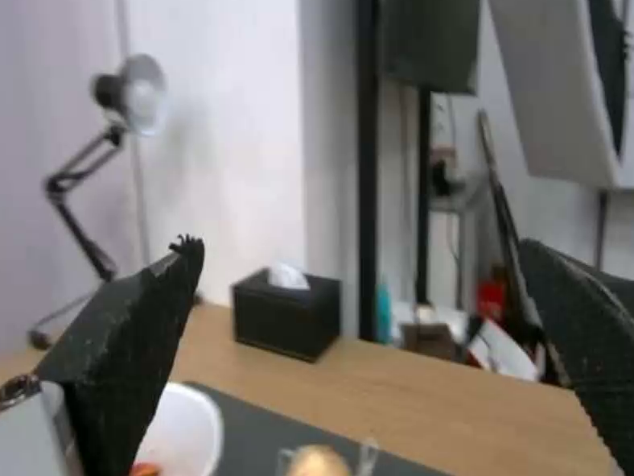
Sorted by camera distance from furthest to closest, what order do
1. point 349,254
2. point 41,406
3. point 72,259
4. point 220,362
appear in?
point 72,259 > point 349,254 > point 220,362 > point 41,406

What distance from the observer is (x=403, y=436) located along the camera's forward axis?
566 millimetres

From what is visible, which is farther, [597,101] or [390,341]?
[597,101]

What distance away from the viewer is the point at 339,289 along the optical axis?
2.677ft

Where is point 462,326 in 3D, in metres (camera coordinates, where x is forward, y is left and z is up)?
(1.255, -0.474, -0.216)

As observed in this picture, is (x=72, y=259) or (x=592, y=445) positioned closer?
(x=592, y=445)

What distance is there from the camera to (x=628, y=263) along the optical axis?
7.864 feet

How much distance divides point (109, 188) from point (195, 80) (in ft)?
1.241

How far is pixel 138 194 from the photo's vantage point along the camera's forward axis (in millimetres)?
1104

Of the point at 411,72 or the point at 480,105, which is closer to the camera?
the point at 411,72

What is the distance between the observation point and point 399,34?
0.808m

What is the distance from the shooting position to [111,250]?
1166 mm

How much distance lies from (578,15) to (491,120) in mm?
1460

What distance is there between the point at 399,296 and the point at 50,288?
114.2 centimetres

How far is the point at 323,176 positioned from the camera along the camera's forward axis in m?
0.903

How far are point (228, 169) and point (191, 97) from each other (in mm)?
166

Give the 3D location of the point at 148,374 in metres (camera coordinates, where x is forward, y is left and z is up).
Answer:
(0.093, 0.039, -0.024)

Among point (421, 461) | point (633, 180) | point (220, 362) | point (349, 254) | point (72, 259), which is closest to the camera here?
point (421, 461)

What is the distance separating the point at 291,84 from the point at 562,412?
661 millimetres

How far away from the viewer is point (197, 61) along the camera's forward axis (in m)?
0.945

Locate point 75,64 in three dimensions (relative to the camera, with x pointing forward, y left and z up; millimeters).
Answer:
(1143, 675, 365)

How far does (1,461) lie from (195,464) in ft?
1.499

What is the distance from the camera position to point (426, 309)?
123.5 cm
